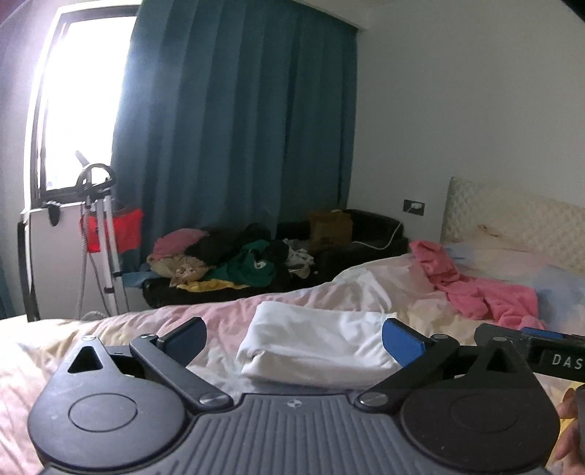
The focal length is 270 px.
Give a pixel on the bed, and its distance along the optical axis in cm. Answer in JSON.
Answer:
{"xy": [110, 336], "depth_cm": 54.5}

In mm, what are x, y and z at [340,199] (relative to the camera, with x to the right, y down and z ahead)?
(378, -445, 2286)

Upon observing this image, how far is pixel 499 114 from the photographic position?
43.06 inches

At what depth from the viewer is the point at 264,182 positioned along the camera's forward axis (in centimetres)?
185.9

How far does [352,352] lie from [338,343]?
0.136 feet

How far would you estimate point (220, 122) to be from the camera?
1.589 metres

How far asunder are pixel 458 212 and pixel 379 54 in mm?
1499

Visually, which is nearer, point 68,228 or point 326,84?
point 68,228

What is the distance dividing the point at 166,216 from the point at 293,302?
45.65 inches

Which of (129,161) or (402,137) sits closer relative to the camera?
(129,161)

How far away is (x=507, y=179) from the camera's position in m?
1.133

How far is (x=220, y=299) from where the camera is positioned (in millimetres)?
1290

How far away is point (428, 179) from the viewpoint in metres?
1.628

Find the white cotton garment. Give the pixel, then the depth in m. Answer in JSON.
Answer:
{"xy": [314, 340], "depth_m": 0.592}

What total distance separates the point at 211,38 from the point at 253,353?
189.9cm

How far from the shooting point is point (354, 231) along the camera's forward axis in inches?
76.02

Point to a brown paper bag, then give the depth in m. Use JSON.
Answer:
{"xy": [331, 225], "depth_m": 1.873}

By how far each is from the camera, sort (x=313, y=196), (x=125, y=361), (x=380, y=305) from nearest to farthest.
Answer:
(x=125, y=361) → (x=380, y=305) → (x=313, y=196)

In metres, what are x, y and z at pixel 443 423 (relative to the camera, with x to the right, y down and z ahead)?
(0.033, 0.039, 0.046)

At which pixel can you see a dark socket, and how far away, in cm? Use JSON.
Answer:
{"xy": [414, 207], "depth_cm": 175.7}

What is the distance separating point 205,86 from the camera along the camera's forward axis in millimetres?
1455
